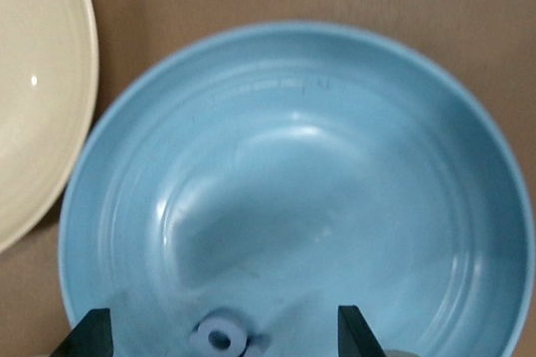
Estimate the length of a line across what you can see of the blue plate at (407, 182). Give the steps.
Real size: about 19.2 cm
Edge pixels: (61, 216), (532, 216)
Size in the image = 532 - 61 = 471 px
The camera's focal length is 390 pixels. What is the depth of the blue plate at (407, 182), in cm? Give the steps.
Depth = focal length * real size / size in the image = 390 * 19.2 / 471 = 15.9 cm
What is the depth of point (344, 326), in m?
0.14
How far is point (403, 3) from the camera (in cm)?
17.1
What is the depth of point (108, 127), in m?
0.16
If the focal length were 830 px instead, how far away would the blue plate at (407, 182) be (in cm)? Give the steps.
Depth = focal length * real size / size in the image = 830 * 19.2 / 471 = 33.8 cm
